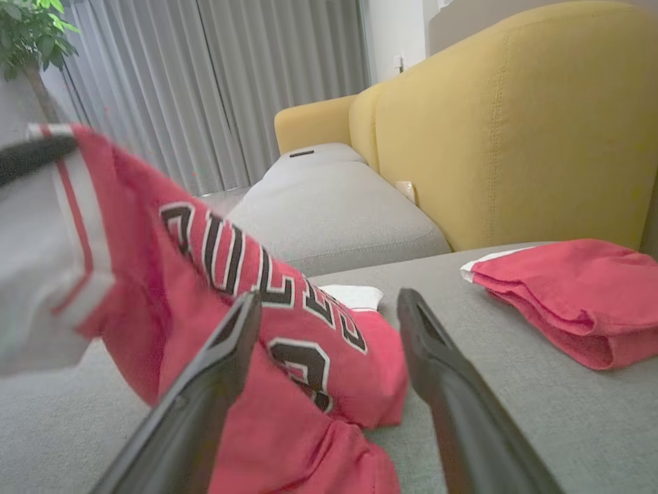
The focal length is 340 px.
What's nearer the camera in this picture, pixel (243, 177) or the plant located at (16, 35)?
plant located at (16, 35)
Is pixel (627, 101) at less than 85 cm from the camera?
Yes
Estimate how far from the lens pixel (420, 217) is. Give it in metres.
0.739
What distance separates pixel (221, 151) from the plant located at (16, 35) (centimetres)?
182.5
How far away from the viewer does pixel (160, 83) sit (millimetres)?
3513
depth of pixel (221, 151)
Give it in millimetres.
3769
